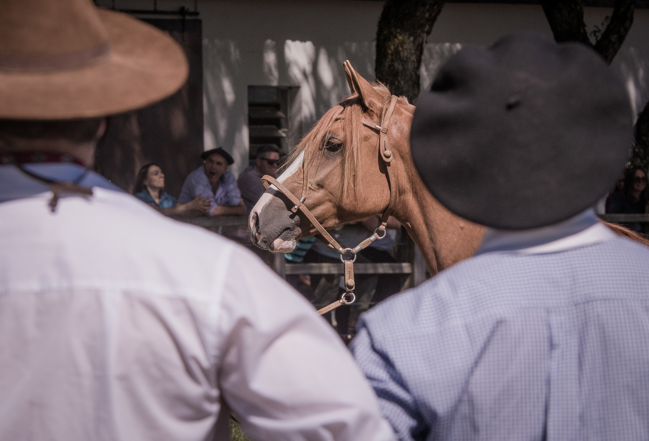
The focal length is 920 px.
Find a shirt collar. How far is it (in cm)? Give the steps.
Pixel: (548, 236)
Endpoints: (478, 249), (610, 229)
Size in pixels = sqrt((610 - 478)**2 + (249 - 229)**2) = 134 px
True size ~ 18.0 cm
Distance = focal length * true size / size in pixels = 920 * 18.0 / 134 = 123.6 cm
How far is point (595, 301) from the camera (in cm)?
120.7
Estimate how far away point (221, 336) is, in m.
1.166
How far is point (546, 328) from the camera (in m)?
1.208
